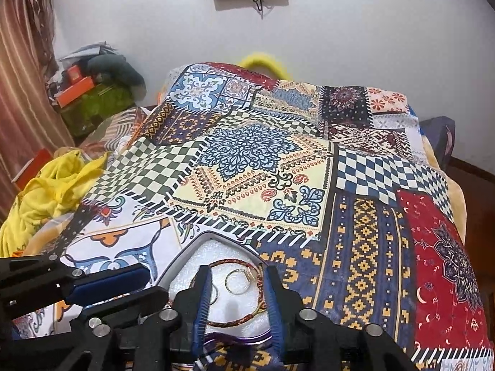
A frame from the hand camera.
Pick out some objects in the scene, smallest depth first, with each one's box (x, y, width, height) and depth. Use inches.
red beaded bracelet: [190, 258, 77, 70]; 5.8 in
orange box: [67, 65, 17, 19]; 36.4 in
orange box: [56, 77, 39, 31]; 39.5 in

